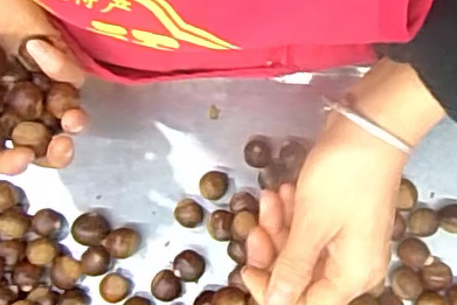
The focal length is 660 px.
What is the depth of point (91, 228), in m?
0.476
